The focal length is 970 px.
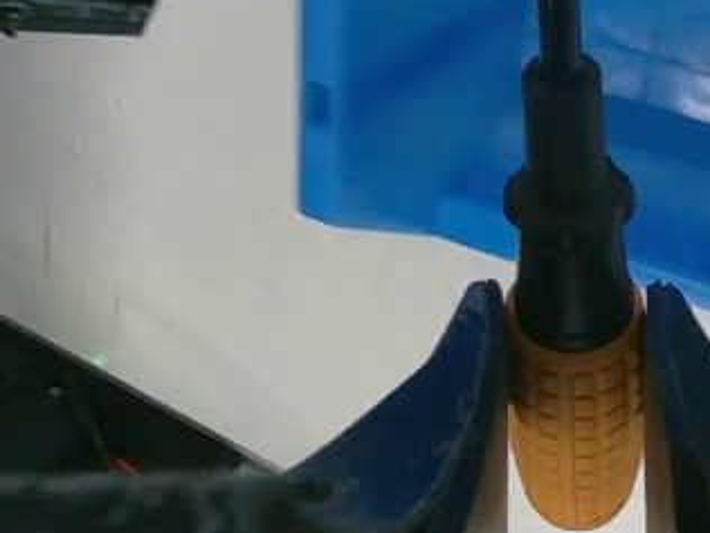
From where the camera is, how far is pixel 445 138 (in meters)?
0.285

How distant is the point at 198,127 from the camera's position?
0.414 m

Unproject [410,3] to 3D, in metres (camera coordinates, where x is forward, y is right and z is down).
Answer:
(0.240, 0.014, -0.065)

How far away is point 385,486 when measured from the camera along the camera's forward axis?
0.264ft

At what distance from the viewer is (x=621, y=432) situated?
3.45 inches

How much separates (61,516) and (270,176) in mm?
371

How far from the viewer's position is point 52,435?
0.533 meters

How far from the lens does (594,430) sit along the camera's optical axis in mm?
89

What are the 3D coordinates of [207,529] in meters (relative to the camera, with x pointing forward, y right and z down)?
(0.037, -0.005, 0.009)

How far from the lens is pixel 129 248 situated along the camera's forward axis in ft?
1.557

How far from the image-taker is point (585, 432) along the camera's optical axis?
0.089m

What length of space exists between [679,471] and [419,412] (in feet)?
0.087

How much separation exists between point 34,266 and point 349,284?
7.21 inches

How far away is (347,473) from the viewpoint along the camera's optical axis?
0.084 meters

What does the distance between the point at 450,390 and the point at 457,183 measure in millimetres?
204

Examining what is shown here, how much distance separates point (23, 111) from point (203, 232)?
98mm

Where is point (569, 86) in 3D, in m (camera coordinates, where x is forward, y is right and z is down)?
(0.107, 0.024, -0.020)
